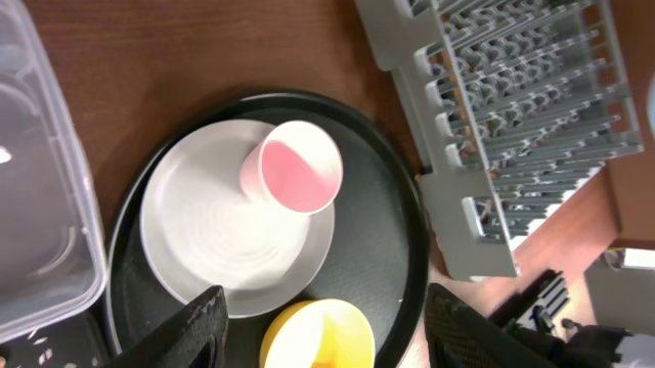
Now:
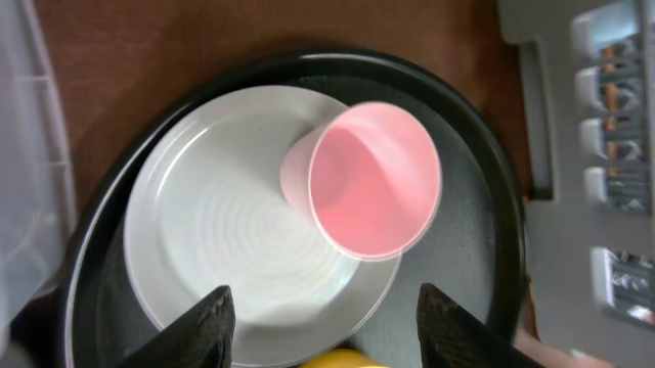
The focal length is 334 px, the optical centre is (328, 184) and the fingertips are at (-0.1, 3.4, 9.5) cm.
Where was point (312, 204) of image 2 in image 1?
[268, 192]
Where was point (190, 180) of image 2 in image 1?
[178, 192]
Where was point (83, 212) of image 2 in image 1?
[108, 224]
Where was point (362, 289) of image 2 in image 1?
[311, 254]
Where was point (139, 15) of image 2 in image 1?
[127, 87]
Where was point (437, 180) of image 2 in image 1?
[338, 163]
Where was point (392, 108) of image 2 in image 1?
[304, 123]
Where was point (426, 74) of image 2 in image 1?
[329, 99]
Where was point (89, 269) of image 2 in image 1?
[117, 262]
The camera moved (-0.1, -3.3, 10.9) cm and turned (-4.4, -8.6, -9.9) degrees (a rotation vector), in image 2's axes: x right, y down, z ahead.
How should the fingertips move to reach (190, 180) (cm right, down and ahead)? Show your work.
In image 1: (178, 192)
Lens distortion: small
Corrected for the turn = (178, 192) rotated by (4.4, 8.6, 9.9) degrees = (237, 146)
Parallax in x = 237 − 190 = 47 px
Pixels from centre = 237 − 328 = -91 px
Depth = (focal length × move right − pixels from centre × move ahead) / parallax = (334 × (-0.1) − (-91) × 10.9) / 47 = (-33.4 − (-991.9)) / 47 = 958.5 / 47 = 20.4 cm
Right of the camera = (x − centre x) × depth / focal length = (190 − 328) × 20.4 / 334 = -8.4 cm
Down from the camera = (y − centre y) × depth / focal length = (180 − 184) × 20.4 / 334 = -0.2 cm
From the fingertips = (right, down, depth) − fingertips = (-8.4, -0.2, 20.4) − (-0.1, 3.4, 9.5) = (-8.3, -3.6, 10.9) cm
Would closing now pinch that exact spot? no
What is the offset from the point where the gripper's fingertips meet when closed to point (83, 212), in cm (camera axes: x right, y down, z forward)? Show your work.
In image 1: (108, 224)
Lens distortion: small
Corrected for the turn = (108, 224) rotated by (4.4, 8.6, 9.9) degrees = (173, 165)
Parallax in x = 173 − 83 = 90 px
Pixels from centre = 173 − 328 = -155 px
Depth = (focal length × move right − pixels from centre × move ahead) / parallax = (334 × (-0.1) − (-155) × 10.9) / 90 = (-33.4 − (-1689.5)) / 90 = 1656.1 / 90 = 18.4 cm
Right of the camera ≈ -13.7 cm
Down from the camera ≈ 1.5 cm
From the fingertips = (right, down, depth) − fingertips = (-13.7, 1.5, 18.4) − (-0.1, 3.4, 9.5) = (-13.6, -1.9, 8.9) cm
Would closing now pinch that exact spot? no
